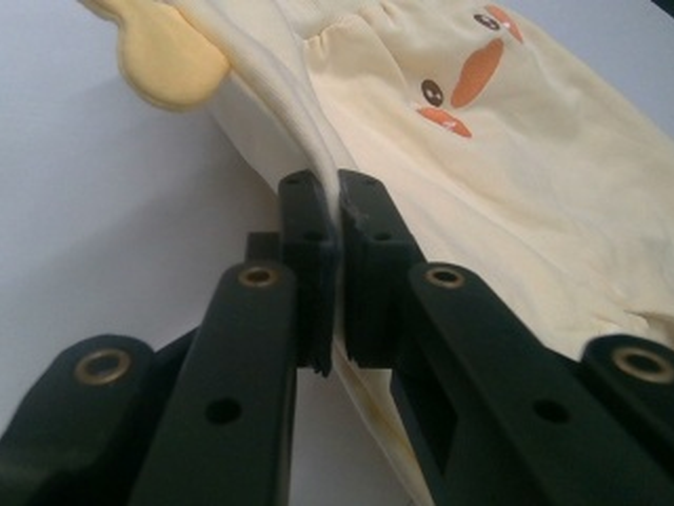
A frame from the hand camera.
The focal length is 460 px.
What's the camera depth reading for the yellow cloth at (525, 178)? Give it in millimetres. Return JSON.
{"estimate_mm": 250}

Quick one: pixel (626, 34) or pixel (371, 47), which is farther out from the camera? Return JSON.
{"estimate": "pixel (626, 34)"}

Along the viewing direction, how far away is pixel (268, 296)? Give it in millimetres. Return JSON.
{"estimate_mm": 76}

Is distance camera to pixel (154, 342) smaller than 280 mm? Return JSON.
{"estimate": true}

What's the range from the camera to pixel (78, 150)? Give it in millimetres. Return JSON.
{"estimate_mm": 172}

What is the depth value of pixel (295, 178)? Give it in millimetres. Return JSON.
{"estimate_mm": 116}

